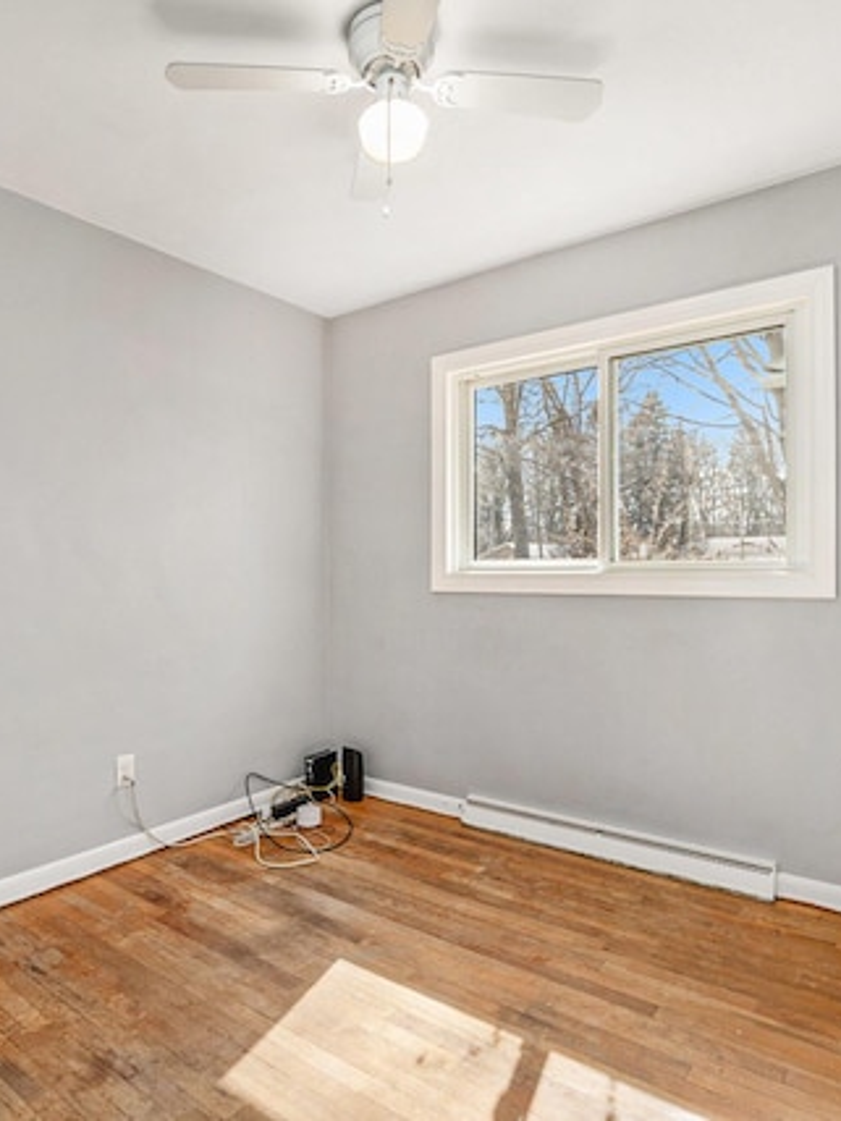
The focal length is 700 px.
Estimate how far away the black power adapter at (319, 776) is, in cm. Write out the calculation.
Opposite edges: (321, 749), (321, 798)
Actual size: about 23.7 cm
Size in pixels = 798 - 749 = 49 px
Distance = focal length * actual size / size in pixels = 700 * 23.7 / 49 = 338.6 cm
